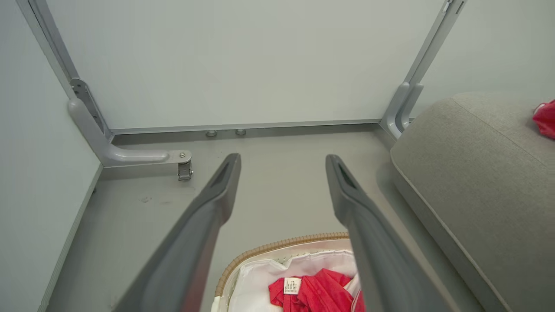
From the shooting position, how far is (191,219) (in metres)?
0.07

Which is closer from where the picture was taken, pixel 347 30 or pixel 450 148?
pixel 450 148

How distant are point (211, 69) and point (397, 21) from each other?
534mm

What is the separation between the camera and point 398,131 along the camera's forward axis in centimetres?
80.5

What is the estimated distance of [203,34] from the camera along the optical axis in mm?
494

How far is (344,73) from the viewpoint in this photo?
0.66m

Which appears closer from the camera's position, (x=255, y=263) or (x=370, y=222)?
(x=370, y=222)

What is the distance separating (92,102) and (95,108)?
0.068ft

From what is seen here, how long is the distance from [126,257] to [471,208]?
2.388 feet

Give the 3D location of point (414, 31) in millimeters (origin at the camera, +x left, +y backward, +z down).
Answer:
(-406, -618, -348)

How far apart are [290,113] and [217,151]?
0.28 metres

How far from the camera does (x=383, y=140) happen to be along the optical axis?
86.6 centimetres

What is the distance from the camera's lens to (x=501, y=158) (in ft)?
1.21

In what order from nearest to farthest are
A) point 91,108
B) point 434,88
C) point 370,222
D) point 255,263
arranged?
point 370,222, point 255,263, point 91,108, point 434,88

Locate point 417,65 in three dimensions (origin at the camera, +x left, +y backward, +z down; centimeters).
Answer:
(-47.5, -70.9, -28.2)

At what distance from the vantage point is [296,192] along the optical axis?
2.061 feet

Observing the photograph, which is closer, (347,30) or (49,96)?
(49,96)

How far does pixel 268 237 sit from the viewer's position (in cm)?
51.9

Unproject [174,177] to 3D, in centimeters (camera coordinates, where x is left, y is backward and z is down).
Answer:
(30.2, -61.0, 8.7)

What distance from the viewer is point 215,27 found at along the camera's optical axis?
19.30 inches

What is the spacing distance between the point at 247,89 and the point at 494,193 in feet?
1.99

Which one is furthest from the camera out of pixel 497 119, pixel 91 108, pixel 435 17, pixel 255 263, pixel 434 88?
pixel 434 88

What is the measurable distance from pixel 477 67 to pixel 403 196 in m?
0.62
